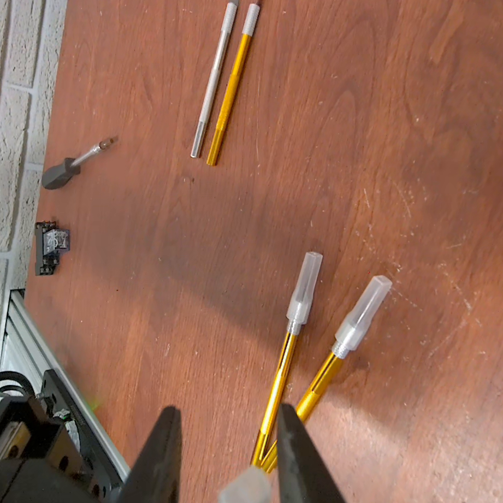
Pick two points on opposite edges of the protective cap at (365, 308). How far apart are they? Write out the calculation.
Actual span: about 4.9 cm
Endpoints: (337, 355), (385, 277)
Apparent span = sqrt((385 - 337)^2 + (355 - 277)^2) = 92 px
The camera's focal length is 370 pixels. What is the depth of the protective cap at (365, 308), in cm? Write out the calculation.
Distance = focal length * actual span / apparent span = 370 * 4.9 / 92 = 19.7 cm
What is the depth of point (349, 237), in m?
0.208
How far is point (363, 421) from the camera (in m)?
0.196
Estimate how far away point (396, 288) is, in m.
0.187
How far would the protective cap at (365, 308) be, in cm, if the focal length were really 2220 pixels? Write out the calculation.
Distance = focal length * actual span / apparent span = 2220 * 4.9 / 92 = 118.2 cm
